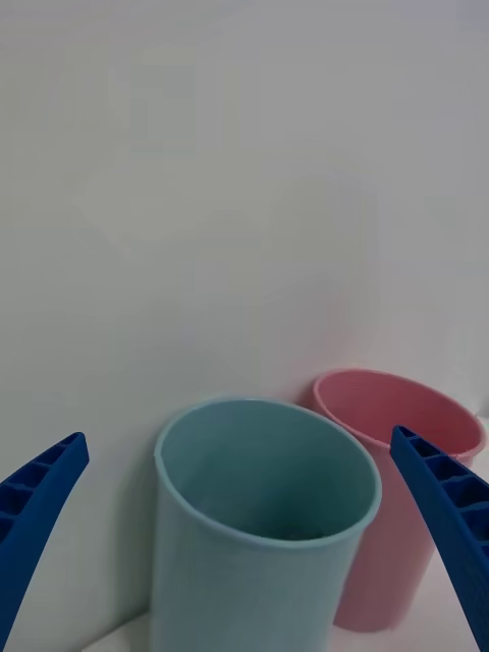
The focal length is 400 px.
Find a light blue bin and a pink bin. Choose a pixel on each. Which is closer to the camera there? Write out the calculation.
Light blue bin: at (254, 591), depth ≈ 24.0 cm
Pink bin: at (387, 401), depth ≈ 47.5 cm
Depths: 24.0 < 47.5
Closer to the camera: light blue bin
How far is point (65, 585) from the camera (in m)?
0.326
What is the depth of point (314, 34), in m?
0.296
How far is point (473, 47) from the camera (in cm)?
41.3
